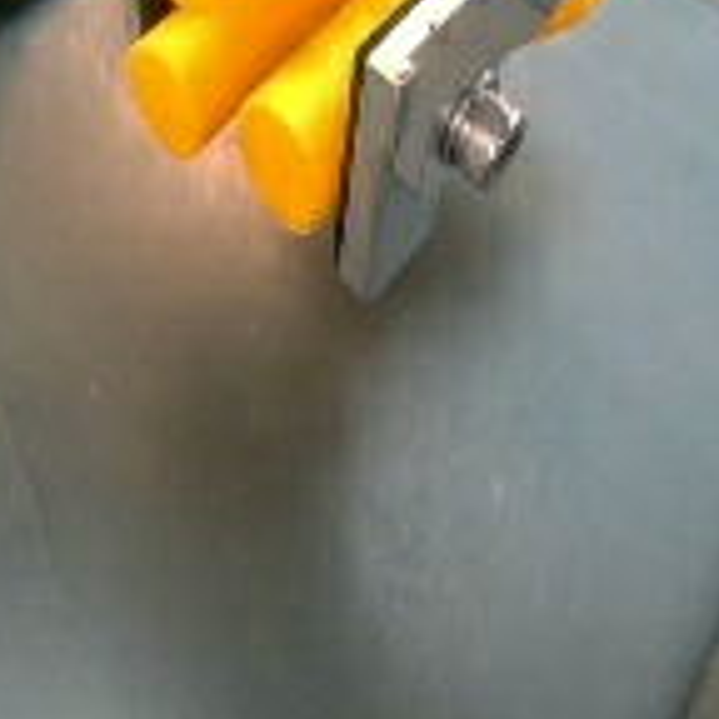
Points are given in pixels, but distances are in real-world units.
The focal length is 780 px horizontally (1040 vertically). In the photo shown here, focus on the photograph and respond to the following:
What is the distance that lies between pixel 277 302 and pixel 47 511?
0.063m

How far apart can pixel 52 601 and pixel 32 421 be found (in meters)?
0.031

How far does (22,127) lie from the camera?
192 millimetres

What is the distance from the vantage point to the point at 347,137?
0.404ft

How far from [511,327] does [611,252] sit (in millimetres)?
33

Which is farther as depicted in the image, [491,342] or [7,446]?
[491,342]

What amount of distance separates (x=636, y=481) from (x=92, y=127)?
0.145 m

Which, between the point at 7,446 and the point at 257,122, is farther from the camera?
the point at 7,446

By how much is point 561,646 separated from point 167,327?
3.75 inches

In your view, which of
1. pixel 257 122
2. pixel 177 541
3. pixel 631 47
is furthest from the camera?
pixel 631 47

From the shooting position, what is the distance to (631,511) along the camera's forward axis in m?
0.174

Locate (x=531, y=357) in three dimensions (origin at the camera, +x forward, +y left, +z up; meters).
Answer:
(0.186, -0.038, 0.001)

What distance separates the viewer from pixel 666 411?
186mm

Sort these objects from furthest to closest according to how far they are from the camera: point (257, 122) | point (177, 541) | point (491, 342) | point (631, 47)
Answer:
point (631, 47)
point (491, 342)
point (177, 541)
point (257, 122)

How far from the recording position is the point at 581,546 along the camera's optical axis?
0.556ft

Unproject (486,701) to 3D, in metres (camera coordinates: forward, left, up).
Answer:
(0.153, -0.023, -0.047)

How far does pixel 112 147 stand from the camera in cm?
19.3

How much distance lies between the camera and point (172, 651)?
0.147 m

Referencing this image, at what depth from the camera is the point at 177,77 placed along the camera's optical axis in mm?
127

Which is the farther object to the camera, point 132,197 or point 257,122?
point 132,197

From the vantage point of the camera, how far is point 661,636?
0.164 metres

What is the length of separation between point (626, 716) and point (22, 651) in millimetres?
113

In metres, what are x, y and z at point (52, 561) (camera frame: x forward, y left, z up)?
(0.149, 0.061, -0.030)
